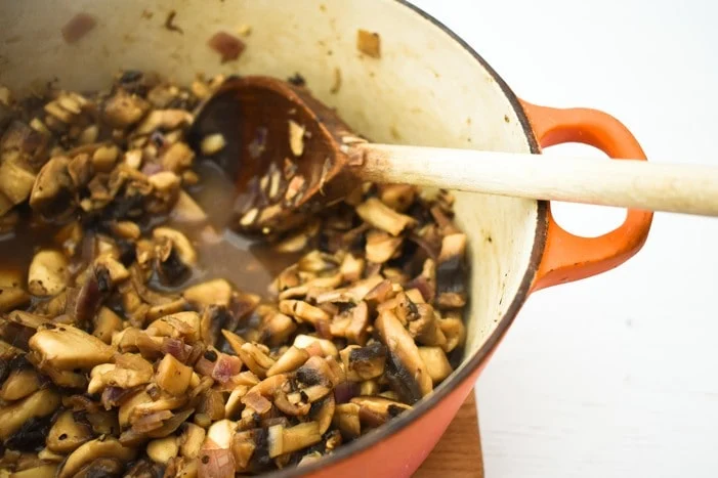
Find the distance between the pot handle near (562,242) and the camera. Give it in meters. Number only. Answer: 0.482
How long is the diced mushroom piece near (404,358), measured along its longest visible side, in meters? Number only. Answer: 0.044
